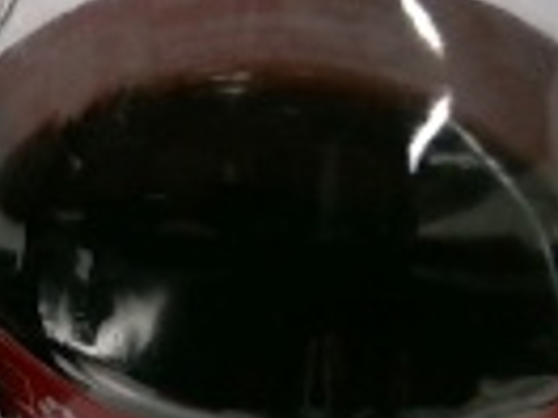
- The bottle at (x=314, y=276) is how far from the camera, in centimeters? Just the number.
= 6.6
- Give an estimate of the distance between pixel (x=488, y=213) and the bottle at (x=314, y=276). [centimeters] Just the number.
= 1.4
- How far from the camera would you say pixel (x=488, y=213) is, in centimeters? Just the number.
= 6.9
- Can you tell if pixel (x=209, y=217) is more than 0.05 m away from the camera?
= yes
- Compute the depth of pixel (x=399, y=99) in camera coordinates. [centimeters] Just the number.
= 6.8
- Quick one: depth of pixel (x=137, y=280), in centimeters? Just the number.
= 6.7
